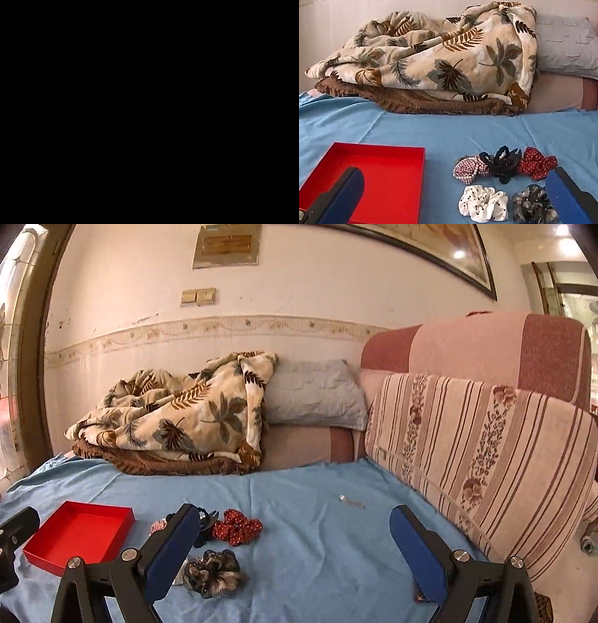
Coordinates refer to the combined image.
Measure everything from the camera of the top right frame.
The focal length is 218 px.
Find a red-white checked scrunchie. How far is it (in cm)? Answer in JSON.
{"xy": [468, 169], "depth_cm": 43.9}
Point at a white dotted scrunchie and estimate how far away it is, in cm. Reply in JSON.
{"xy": [483, 204], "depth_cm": 34.9}
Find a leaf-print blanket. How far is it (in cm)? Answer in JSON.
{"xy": [443, 56], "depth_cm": 72.3}
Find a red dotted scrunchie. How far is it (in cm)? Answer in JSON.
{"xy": [536, 164], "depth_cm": 45.3}
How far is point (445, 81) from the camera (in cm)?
71.2
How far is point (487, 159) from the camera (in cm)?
43.0
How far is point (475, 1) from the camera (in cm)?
95.4
